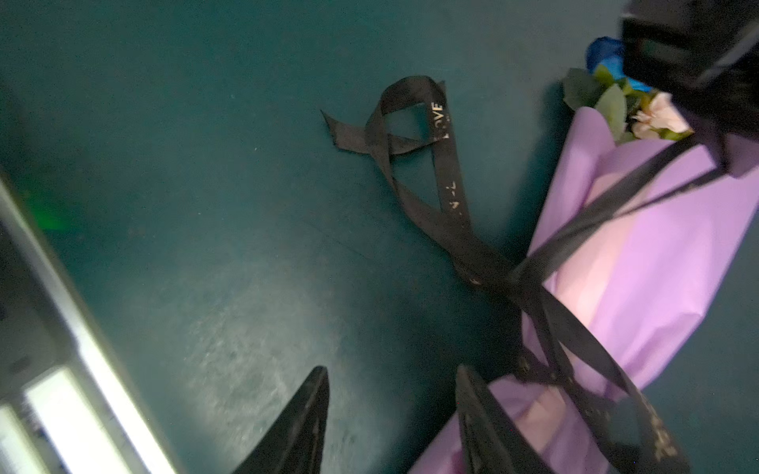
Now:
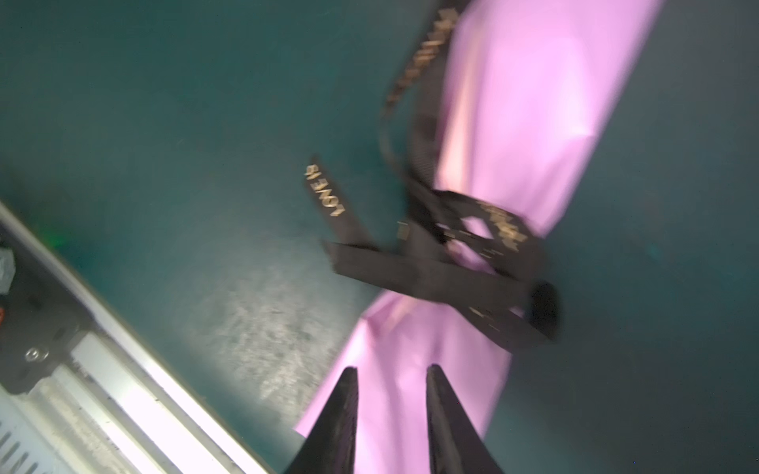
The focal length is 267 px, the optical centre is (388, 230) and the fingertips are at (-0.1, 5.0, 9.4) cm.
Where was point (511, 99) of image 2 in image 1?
[640, 256]
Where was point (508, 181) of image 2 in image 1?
[620, 333]
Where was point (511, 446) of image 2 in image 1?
out of view
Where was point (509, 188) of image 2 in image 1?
[619, 339]
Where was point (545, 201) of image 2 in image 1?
[647, 363]
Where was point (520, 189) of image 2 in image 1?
[627, 342]
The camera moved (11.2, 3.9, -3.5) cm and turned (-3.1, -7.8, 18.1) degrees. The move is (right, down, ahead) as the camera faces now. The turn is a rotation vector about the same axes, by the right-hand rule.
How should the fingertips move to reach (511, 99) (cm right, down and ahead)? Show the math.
Same point in image 1: (640, 256)
Lens distortion: small
Without the rotation = (640, 256) rotated by (3.1, 7.8, -18.1) degrees = (713, 146)
Shift in x = 713 - 511 = 202 px
Pixels from centre = 713 - 388 = 325 px
Depth = (focal length * move right - pixels from centre * move ahead) / shift = (267 * 11.2 - 325 * (-3.5)) / 202 = (2990.4 - (-1137.5)) / 202 = 4127.9 / 202 = 20.4 cm
Right of the camera: about 9.4 cm
Down from the camera: about -9.4 cm
From the fingertips = (right, down, depth) - fingertips = (9.4, -9.4, 20.4) - (-0.1, 5.0, 9.4) = (9.5, -14.4, 11.0) cm
Between the fingers? no
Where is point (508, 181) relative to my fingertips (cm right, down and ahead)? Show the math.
Same point in image 1: (620, 333)
Lens distortion: small
Without the rotation = (620, 333) rotated by (3.1, 7.8, -18.1) degrees = (711, 238)
Shift in x = 711 - 508 = 203 px
Pixels from centre = 711 - 388 = 323 px
Depth = (focal length * move right - pixels from centre * move ahead) / shift = (267 * 11.2 - 323 * (-3.5)) / 203 = (2990.4 - (-1130.5)) / 203 = 4120.9 / 203 = 20.3 cm
Right of the camera: about 9.2 cm
Down from the camera: about -3.5 cm
From the fingertips = (right, down, depth) - fingertips = (9.2, -3.5, 20.3) - (-0.1, 5.0, 9.4) = (9.3, -8.5, 10.9) cm
Between the fingers? no
